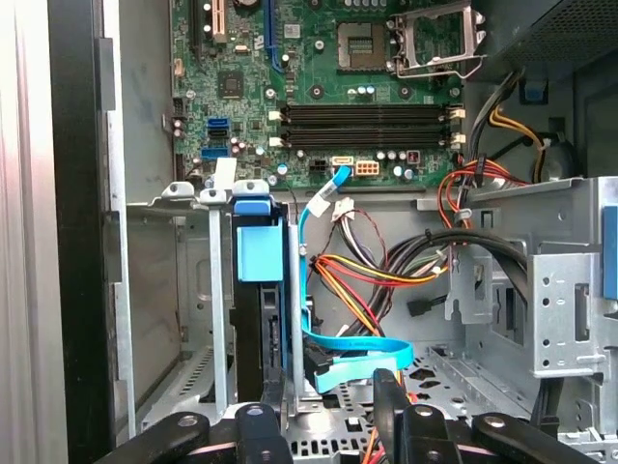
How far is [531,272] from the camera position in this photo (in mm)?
185

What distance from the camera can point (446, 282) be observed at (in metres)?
0.34

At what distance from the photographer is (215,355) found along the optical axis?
7.32 inches

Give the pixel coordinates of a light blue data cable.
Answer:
(363, 368)

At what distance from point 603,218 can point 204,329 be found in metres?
0.29

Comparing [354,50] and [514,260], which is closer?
[514,260]

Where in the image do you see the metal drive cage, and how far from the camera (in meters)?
(217, 320), 0.184 meters

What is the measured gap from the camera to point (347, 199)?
1.060 feet

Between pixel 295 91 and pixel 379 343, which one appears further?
pixel 295 91

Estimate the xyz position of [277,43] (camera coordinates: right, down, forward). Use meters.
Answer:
(-0.026, -0.162, 0.316)

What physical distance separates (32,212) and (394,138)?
0.32 m

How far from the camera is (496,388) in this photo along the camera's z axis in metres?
0.27

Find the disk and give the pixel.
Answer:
[259,253]

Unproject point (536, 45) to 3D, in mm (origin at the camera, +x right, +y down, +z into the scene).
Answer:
(163, -137, 270)

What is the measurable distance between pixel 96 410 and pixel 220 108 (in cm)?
23.8

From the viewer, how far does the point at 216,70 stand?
315 millimetres

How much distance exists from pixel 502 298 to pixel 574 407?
5.63 inches

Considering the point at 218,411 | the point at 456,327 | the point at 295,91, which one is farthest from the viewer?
the point at 456,327

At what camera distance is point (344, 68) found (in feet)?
1.04

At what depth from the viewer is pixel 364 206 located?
33.5cm
